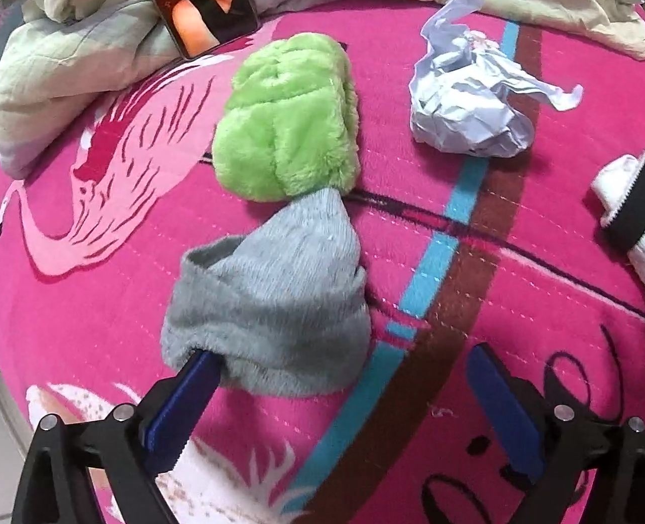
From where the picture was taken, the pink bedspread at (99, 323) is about 0.153 m away.
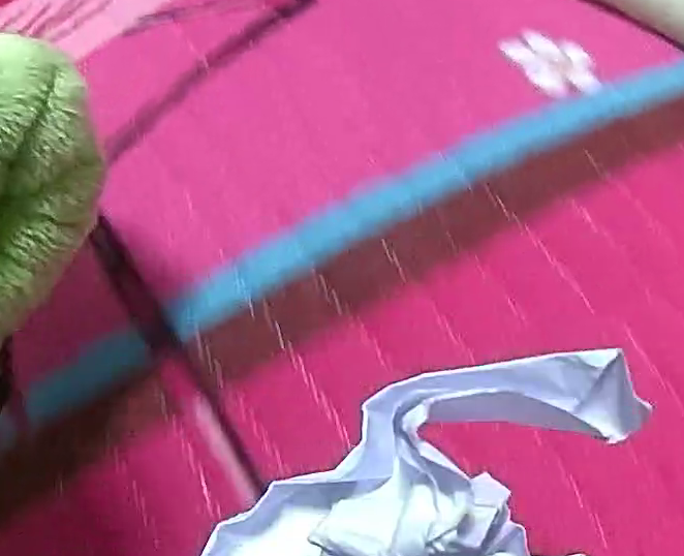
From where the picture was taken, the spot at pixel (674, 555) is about 0.116 m away.
